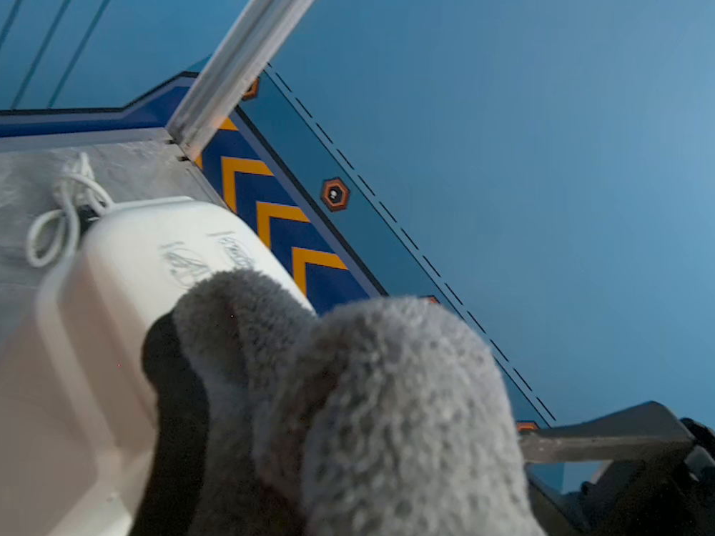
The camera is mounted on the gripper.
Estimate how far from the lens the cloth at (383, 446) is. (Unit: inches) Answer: Approx. 2.2 inches.
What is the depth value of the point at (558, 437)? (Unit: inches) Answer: Approx. 6.9 inches.
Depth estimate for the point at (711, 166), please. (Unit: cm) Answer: Approx. 46.2 centimeters.
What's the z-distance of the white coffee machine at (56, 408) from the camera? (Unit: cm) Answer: Approx. 23.9 centimeters.
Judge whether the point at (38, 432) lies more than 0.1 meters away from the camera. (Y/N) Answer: Y.
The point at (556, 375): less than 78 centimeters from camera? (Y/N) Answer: Y.
